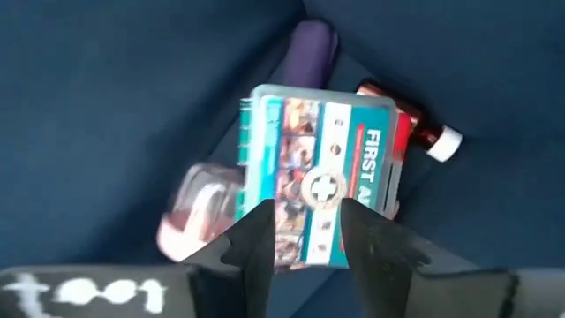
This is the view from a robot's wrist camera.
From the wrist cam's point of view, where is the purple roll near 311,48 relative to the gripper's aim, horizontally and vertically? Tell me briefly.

Move the gripper 1.4 cm right and 6.4 cm up.

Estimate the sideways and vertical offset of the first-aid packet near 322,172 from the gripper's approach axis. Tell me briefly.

Go 1.8 cm right and 2.7 cm down.

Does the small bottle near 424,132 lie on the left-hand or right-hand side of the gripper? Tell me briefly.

For the small bottle near 424,132, it's right.

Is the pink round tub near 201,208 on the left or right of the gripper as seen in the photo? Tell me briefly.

The answer is left.

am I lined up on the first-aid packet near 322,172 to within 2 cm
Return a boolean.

false

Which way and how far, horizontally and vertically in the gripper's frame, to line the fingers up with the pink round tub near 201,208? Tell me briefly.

Move 9.0 cm left and 7.9 cm down.

